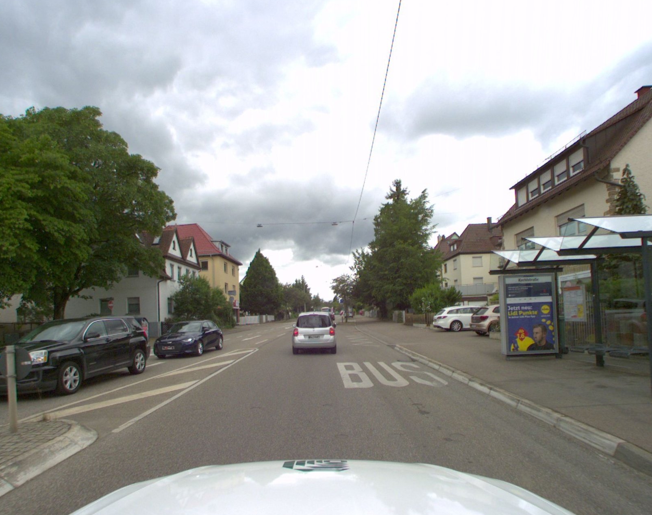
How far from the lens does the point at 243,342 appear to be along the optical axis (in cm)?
2119

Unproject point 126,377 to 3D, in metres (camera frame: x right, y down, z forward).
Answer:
(-5.47, 3.21, 10.23)

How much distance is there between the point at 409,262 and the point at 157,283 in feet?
76.8

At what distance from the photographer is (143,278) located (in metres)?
33.0

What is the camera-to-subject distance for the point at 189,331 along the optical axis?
616 inches

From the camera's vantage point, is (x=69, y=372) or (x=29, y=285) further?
(x=29, y=285)

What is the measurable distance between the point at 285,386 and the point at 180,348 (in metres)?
8.12

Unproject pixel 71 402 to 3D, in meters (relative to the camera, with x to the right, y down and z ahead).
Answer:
(-4.85, 2.70, 7.00)

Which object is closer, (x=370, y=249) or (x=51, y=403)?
(x=51, y=403)

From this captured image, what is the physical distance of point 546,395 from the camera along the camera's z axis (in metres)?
5.97

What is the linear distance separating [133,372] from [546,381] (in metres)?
10.1

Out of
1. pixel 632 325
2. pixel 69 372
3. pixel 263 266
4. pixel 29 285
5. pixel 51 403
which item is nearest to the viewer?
pixel 51 403

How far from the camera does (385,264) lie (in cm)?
4312

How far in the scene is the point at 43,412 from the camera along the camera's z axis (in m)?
6.02

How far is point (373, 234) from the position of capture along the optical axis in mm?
45006

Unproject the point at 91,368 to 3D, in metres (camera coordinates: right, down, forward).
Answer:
(-5.46, 2.52, 8.67)

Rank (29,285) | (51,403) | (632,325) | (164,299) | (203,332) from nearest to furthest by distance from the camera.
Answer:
(51,403) < (632,325) < (203,332) < (29,285) < (164,299)

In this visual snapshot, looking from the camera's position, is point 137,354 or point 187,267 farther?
point 187,267

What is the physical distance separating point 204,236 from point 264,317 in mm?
17544

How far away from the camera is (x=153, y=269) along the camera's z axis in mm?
29662

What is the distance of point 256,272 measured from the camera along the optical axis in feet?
221

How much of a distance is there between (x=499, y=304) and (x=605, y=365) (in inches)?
101

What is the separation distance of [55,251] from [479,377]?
2082 cm
